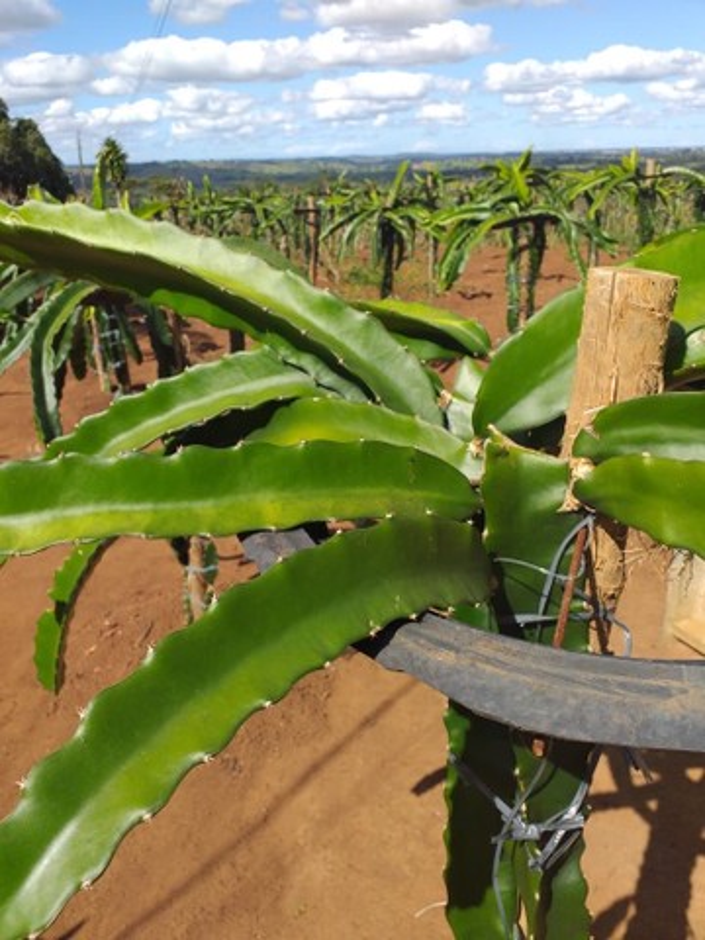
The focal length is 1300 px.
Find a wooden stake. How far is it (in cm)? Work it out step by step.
Pixel: (617, 378)
Opposite edges: (598, 598), (629, 269)
Span in pixels = √((629 - 598)² + (598 - 269)²) = 330 px
Actual span ≈ 33.0 cm
Depth = focal length × actual span / span in pixels = 1300 × 33.0 / 330 = 130.0 cm
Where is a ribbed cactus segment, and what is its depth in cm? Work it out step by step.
Pixel: (185, 402)
Opposite edges: (47, 449), (296, 369)
Span in pixels = √((296 - 47)² + (449 - 369)²) = 262 px
Actual span ≈ 30.0 cm
Depth = focal length × actual span / span in pixels = 1300 × 30.0 / 262 = 148.9 cm
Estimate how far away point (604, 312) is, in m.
1.290
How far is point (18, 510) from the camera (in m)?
1.293
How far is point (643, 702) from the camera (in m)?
1.137
